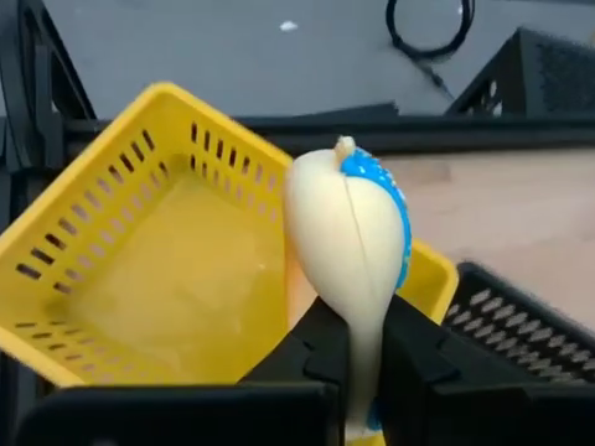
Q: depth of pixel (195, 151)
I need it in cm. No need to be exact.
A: 20 cm
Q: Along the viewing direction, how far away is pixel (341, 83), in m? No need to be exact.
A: 1.31 m
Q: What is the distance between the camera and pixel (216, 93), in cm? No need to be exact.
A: 122 cm
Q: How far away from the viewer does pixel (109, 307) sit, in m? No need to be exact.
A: 0.19 m
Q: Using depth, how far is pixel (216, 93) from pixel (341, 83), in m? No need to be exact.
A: 0.40 m
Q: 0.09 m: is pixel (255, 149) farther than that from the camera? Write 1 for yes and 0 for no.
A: 1
